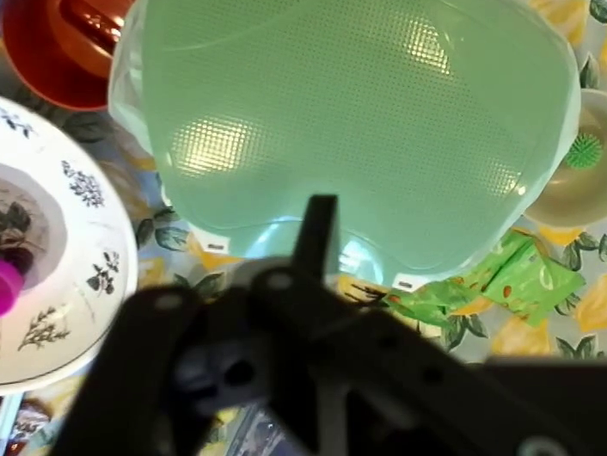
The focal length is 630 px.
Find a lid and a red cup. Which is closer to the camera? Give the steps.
Lid: pixel (359, 78), depth ≈ 38.8 cm
Red cup: pixel (69, 1), depth ≈ 57.4 cm
Comparison: 38.8 < 57.4
Closer to the camera: lid
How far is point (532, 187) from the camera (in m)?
0.435
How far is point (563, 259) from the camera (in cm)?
72.4
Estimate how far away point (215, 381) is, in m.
0.113
